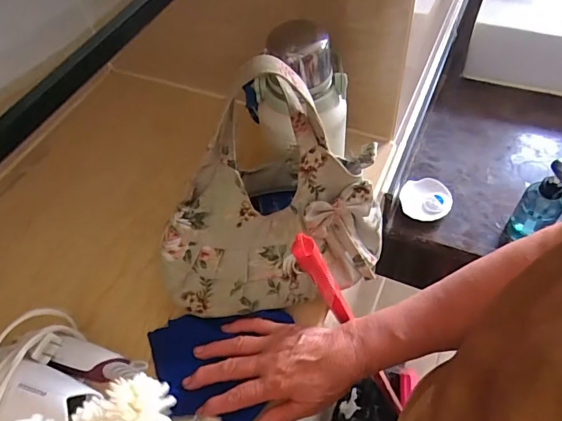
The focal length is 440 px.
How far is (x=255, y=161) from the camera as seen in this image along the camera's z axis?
26.27 inches

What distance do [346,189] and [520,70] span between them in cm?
59.7

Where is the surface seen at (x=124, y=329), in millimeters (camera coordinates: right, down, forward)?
(-175, 133, 491)

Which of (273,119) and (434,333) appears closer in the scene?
(434,333)

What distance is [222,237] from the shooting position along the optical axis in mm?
443

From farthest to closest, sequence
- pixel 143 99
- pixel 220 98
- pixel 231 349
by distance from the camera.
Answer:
1. pixel 220 98
2. pixel 143 99
3. pixel 231 349

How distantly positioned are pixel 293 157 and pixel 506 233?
0.447m

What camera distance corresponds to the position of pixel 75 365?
425mm

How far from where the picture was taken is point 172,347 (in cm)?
46.6

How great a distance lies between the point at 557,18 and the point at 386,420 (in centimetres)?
97.5

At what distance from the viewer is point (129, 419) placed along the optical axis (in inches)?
10.52

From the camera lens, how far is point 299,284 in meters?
0.467

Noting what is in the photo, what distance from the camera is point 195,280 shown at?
1.516ft

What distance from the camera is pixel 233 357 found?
1.456ft

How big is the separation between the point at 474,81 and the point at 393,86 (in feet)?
1.439

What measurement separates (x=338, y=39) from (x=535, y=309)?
1.287 ft

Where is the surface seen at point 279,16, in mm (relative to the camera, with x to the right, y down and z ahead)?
(-1, -242, 550)

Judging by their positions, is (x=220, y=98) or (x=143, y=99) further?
(x=220, y=98)

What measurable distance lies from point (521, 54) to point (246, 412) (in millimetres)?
784

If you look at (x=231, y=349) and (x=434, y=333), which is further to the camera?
(x=231, y=349)

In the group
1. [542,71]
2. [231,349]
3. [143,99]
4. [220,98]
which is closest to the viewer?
[231,349]

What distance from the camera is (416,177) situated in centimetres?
81.0

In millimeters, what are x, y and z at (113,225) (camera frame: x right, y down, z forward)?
(-212, 19, 560)
